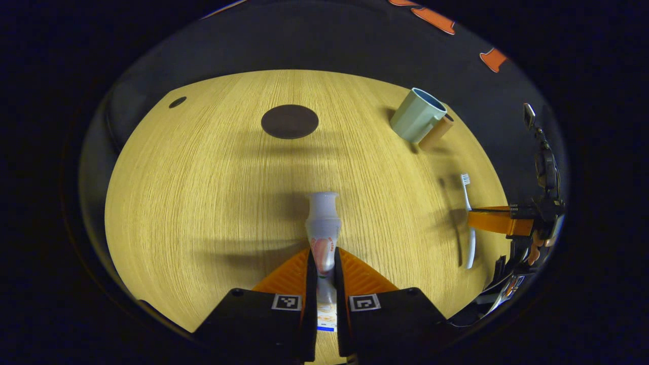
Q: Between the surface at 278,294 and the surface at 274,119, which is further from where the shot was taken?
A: The surface at 274,119.
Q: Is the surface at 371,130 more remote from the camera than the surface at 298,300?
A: Yes.
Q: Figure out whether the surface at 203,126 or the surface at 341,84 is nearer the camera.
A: The surface at 203,126.
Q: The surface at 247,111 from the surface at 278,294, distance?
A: 0.309 metres.
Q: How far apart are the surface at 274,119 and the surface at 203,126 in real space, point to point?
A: 0.141 metres.
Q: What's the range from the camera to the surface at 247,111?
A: 0.247 metres.
